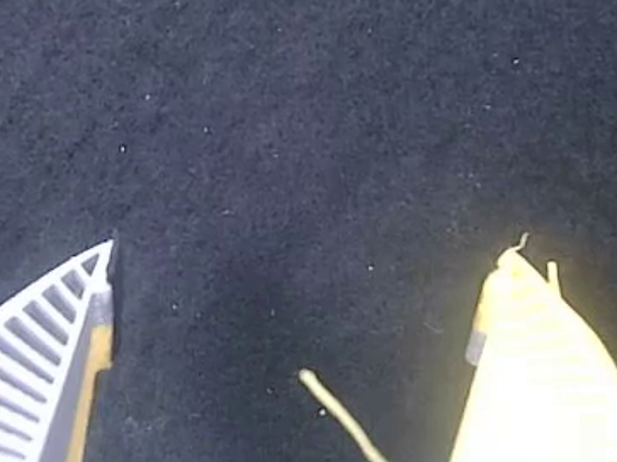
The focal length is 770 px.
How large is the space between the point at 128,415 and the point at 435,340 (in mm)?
70

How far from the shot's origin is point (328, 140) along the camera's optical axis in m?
0.183

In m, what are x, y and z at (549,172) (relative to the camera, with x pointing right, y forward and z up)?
(0.056, 0.190, 0.014)

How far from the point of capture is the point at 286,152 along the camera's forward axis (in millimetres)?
181

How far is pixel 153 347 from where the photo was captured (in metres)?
0.172

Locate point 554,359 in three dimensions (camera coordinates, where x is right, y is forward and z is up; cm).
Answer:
(3.1, 10.7, -1.6)

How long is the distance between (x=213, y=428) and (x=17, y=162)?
74mm

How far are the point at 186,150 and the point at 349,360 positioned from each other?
0.198 ft

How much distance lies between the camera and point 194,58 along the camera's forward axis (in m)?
0.180

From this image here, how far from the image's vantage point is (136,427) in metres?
0.169

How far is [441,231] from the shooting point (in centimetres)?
18.5

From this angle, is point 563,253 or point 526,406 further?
point 563,253

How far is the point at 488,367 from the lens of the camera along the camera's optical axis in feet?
0.348

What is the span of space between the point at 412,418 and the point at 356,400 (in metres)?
0.013

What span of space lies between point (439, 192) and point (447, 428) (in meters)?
0.052

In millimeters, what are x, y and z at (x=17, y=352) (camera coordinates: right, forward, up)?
(-39, 102, -16)

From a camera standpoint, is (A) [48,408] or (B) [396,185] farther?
(B) [396,185]

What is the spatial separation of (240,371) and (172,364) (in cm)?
1.5

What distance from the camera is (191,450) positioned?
17.1 cm

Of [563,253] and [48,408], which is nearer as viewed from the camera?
[48,408]

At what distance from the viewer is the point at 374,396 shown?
17.8cm
